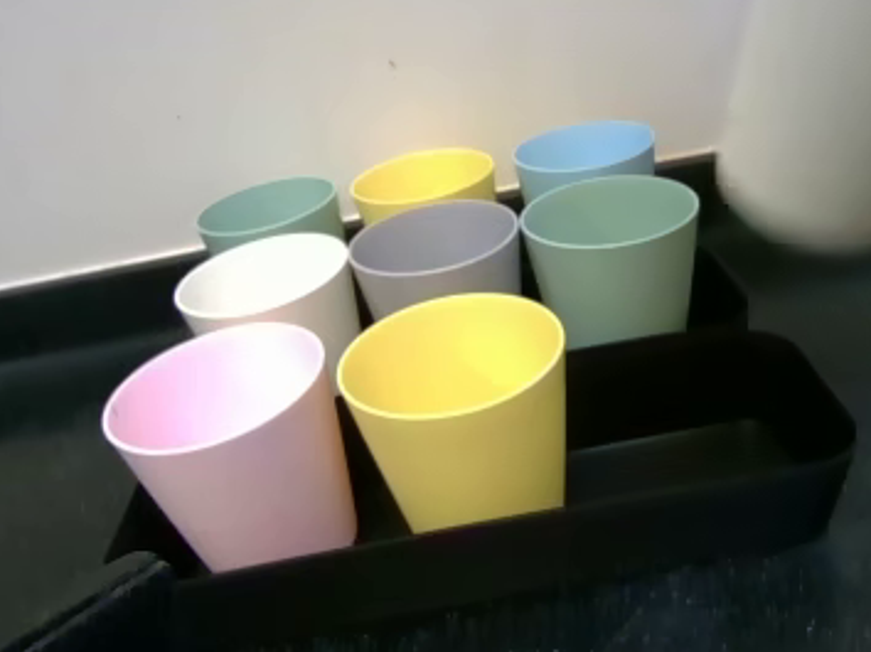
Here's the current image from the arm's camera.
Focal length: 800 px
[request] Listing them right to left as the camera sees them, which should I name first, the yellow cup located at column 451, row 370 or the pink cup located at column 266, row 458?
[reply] the yellow cup
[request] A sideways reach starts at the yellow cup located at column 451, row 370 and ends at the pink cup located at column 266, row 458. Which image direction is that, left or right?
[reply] left
